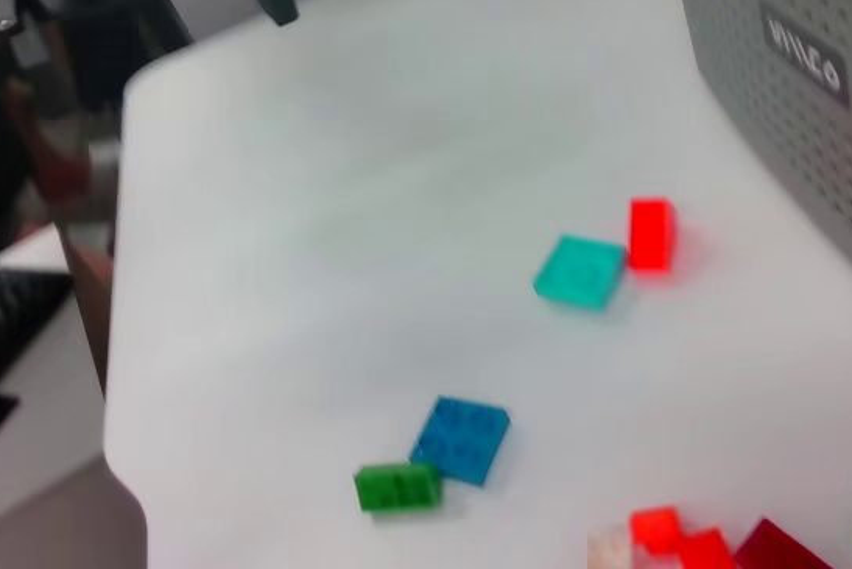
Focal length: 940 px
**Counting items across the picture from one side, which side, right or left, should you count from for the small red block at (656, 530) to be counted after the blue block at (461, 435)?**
left

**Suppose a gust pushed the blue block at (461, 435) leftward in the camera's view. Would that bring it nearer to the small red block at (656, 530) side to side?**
no

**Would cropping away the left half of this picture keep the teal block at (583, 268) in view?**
yes

